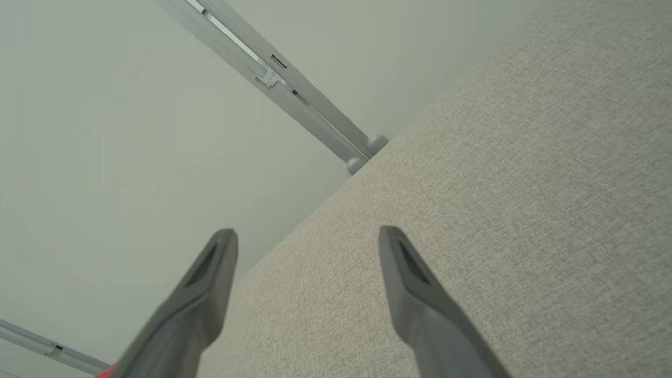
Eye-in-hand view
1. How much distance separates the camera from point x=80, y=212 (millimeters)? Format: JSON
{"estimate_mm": 683}
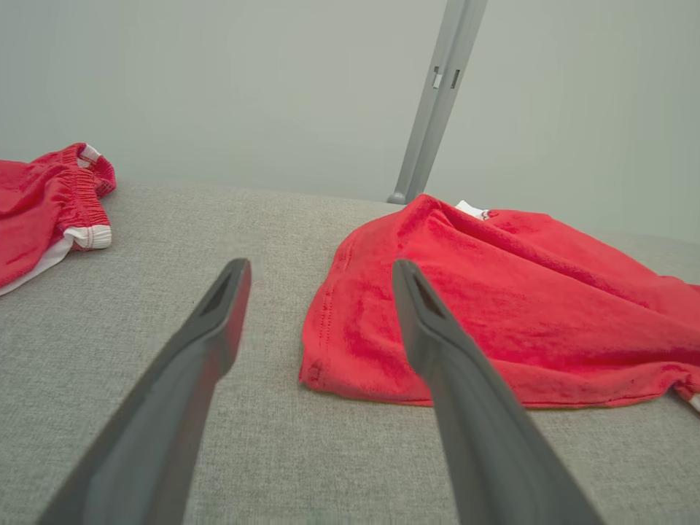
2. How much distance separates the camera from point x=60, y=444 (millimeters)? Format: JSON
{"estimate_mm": 154}
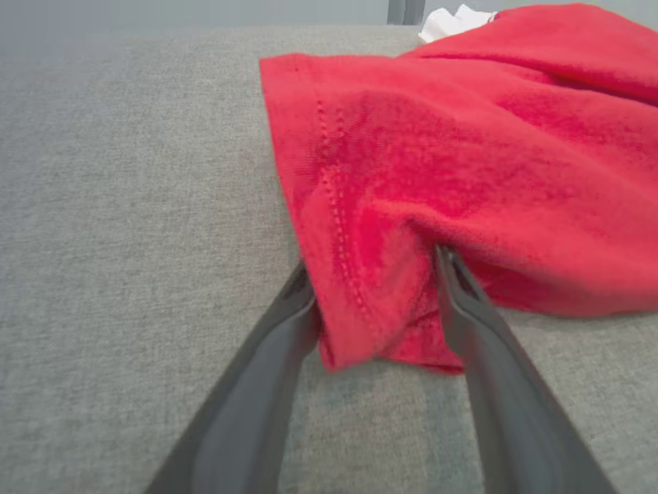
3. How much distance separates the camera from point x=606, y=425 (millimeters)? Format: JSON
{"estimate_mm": 94}
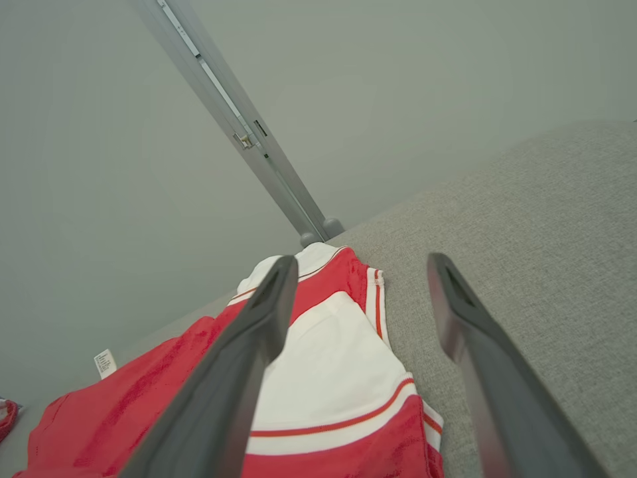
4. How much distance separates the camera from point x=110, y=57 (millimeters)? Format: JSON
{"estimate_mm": 542}
